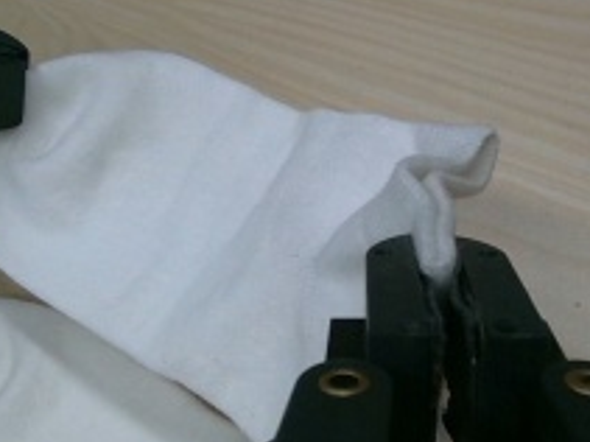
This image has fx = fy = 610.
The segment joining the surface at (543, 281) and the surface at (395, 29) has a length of one hundred twenty-four millimetres.
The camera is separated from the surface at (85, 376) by one hundred ninety-six millimetres.
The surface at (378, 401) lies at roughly sixty-seven millimetres from the camera.
